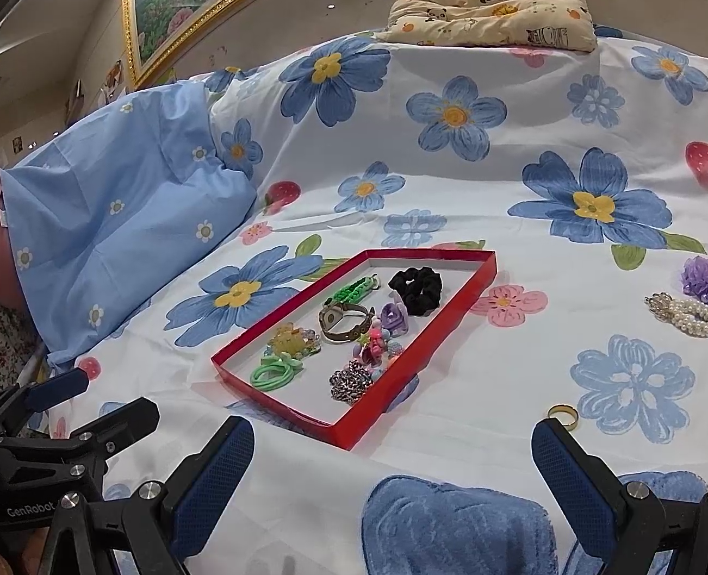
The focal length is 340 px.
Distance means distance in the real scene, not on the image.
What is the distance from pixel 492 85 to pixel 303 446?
0.632 m

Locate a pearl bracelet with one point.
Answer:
[683,315]

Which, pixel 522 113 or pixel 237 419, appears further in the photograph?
pixel 522 113

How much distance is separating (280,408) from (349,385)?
61 mm

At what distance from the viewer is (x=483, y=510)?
12.2 centimetres

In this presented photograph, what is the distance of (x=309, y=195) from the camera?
74.4cm

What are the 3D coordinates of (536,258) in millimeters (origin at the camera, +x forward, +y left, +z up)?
(369, -223, 41)

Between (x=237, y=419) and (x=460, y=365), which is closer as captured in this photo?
(x=237, y=419)

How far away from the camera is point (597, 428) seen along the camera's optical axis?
0.163 metres

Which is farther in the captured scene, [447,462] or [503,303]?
[503,303]

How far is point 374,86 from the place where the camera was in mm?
580

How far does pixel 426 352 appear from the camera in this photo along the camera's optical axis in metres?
0.276

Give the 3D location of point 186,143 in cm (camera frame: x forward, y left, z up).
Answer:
(82.7, 49.5, 42.6)

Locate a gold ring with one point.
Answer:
(563,417)

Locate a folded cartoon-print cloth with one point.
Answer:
(492, 10)

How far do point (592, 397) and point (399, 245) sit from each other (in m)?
0.397

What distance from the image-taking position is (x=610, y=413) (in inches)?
6.65

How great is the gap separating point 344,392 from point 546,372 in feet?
0.539

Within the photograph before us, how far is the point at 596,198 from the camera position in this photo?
0.437m

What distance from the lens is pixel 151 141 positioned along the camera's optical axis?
78.1cm
